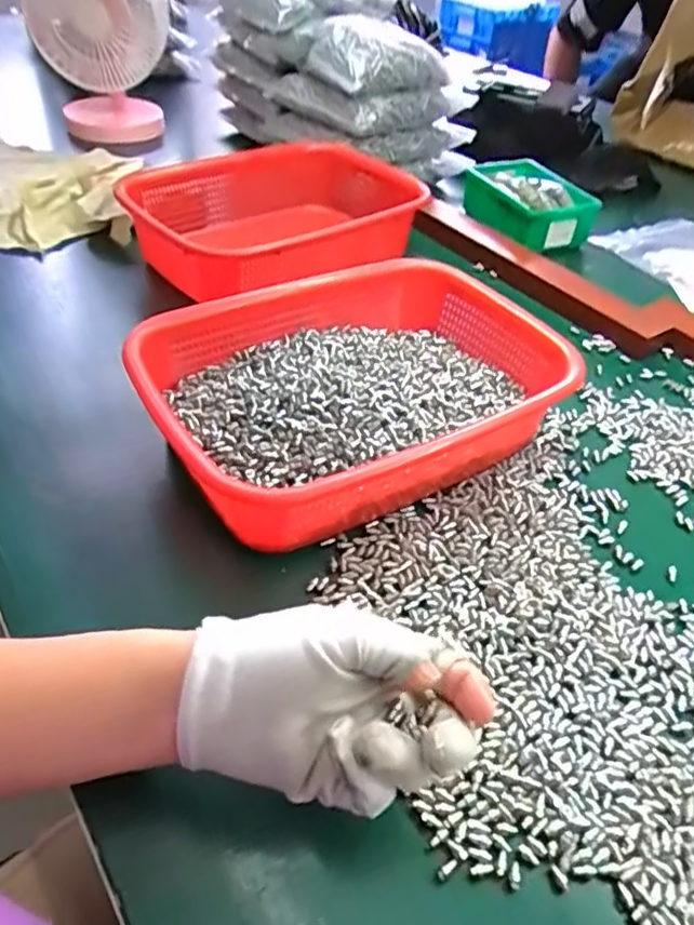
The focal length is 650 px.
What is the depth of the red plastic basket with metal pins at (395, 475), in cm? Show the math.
Edge pixels: (182, 464), (537, 317)
Actual size ~ 27.9 cm
Size in the image = sqrt((537 - 182)**2 + (464 - 317)**2) = 384 px
Distance from the camera = focal length * actual size / size in the image = 650 * 27.9 / 384 = 47.2 cm
